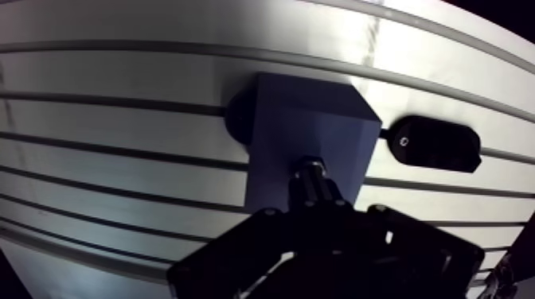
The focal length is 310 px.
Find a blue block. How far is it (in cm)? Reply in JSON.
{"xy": [316, 119], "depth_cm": 16.8}
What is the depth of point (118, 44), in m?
0.219
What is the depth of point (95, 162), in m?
0.273
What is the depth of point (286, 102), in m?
0.174
